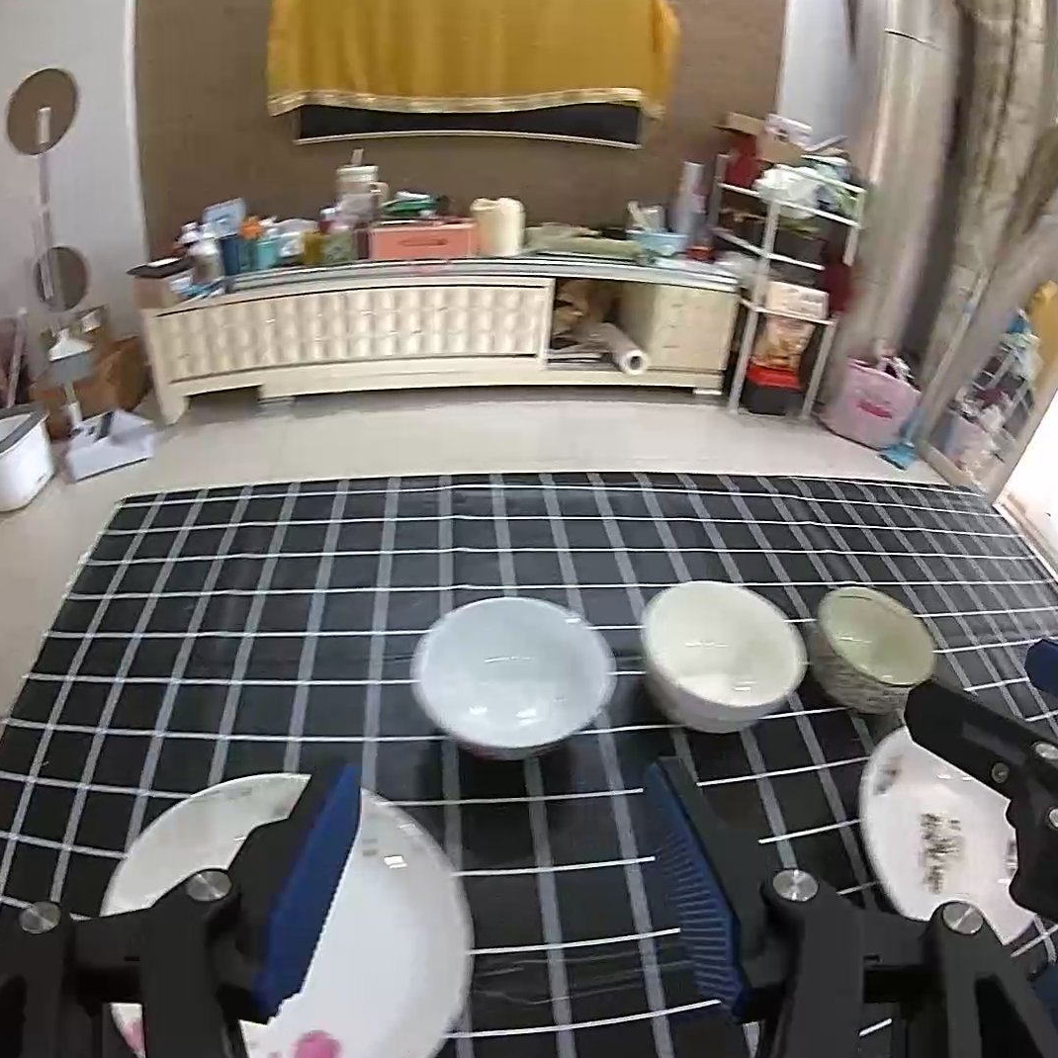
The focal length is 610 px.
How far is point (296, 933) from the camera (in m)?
0.076
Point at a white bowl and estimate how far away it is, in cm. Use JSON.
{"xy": [513, 673], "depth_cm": 39.4}
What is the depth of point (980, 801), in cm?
32.6
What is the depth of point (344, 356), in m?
1.550
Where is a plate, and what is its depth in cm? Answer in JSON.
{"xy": [376, 1008], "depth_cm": 23.8}
